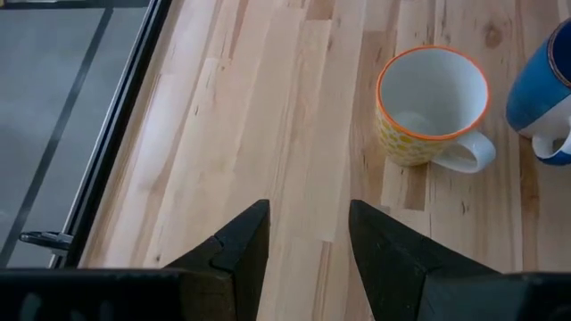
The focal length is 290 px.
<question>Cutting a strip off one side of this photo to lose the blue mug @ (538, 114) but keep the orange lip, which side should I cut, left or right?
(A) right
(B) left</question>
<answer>(A)</answer>
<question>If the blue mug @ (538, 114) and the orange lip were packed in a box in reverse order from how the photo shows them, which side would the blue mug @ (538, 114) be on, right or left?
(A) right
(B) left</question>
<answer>(B)</answer>
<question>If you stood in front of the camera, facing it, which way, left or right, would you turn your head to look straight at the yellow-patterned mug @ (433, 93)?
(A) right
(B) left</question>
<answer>(B)</answer>
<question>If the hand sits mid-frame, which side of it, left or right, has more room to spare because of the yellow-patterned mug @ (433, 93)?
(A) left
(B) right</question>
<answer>(A)</answer>
